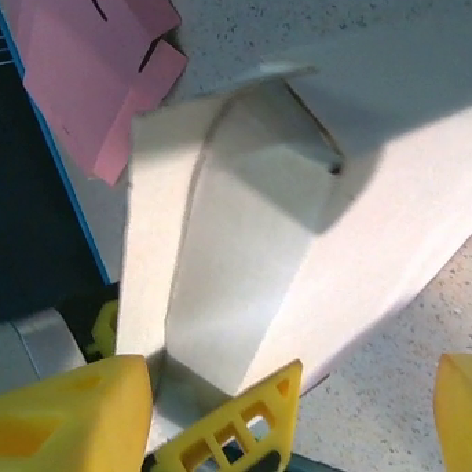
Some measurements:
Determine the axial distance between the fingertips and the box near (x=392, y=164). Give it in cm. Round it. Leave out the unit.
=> 3
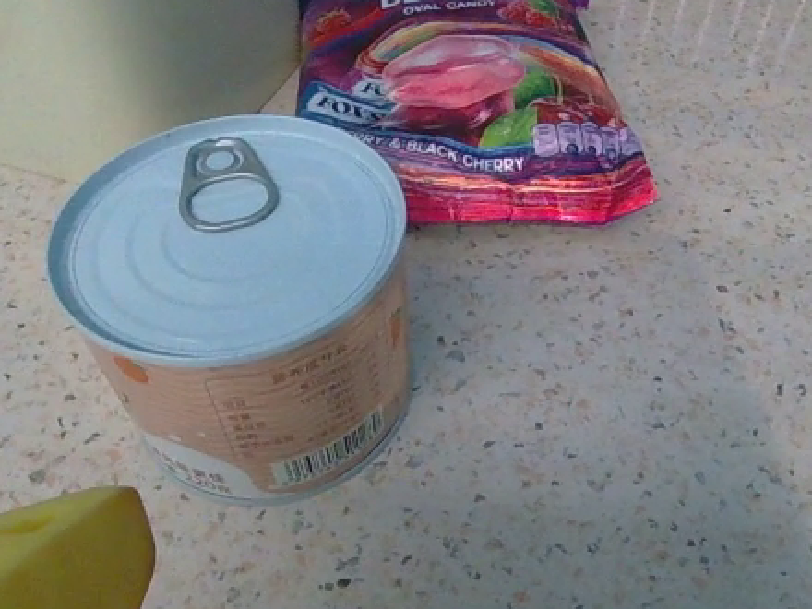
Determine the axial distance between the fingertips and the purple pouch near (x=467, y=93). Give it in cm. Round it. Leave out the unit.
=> 18
